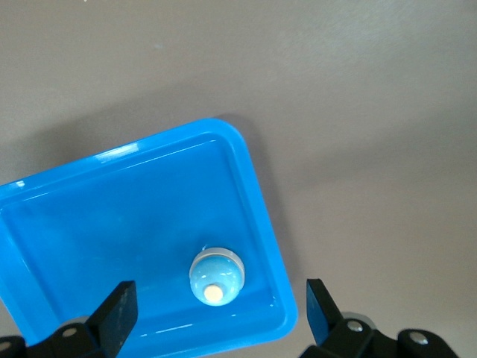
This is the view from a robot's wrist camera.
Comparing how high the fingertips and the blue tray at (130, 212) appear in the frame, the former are lower.
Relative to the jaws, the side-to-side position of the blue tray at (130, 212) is 11.4 centimeters to the left.
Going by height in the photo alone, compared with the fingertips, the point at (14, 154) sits higher.
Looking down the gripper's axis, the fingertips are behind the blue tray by 17.0 centimeters.
